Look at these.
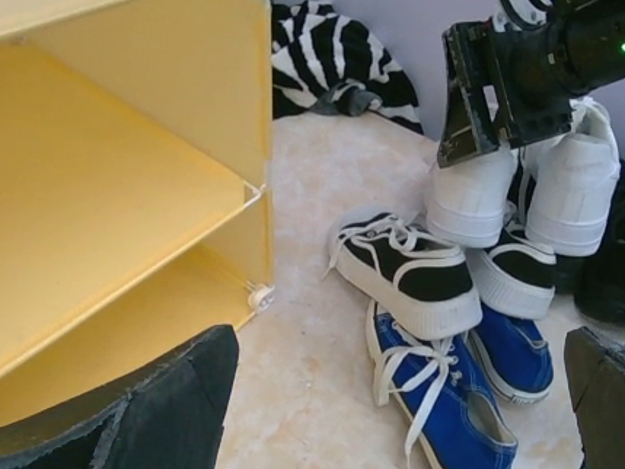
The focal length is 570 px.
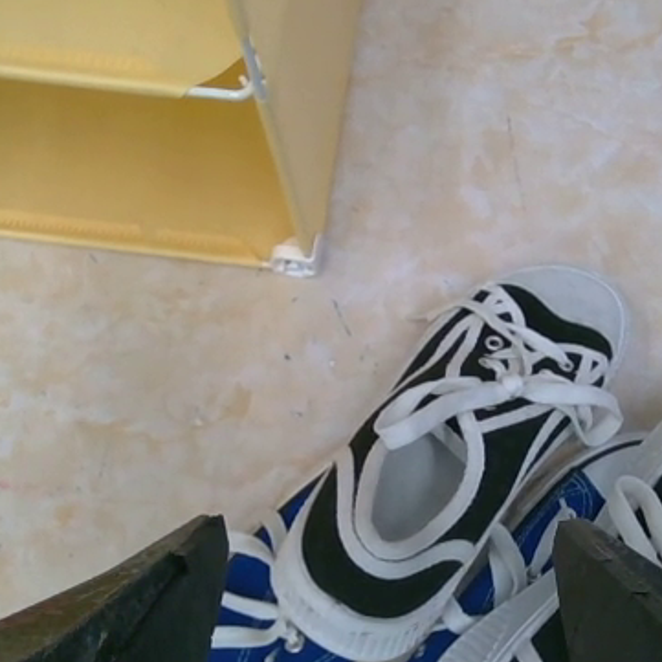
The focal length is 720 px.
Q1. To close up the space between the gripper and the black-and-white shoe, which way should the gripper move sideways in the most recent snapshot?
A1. right

